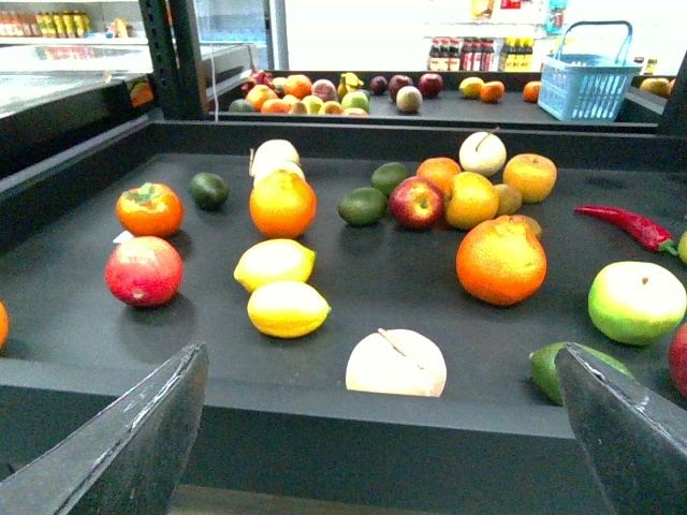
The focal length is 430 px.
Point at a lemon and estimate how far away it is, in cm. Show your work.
Position in the image: (284, 308)
Endpoints: (247, 309), (330, 309)
Span in pixels = 330 - 247 = 83 px
Real span ≈ 8.5 cm
Distance = focal length × real span / span in pixels = 430 × 8.5 / 83 = 44.0 cm
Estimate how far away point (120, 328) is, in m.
0.464
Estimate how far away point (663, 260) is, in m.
0.588
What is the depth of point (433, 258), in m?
0.600
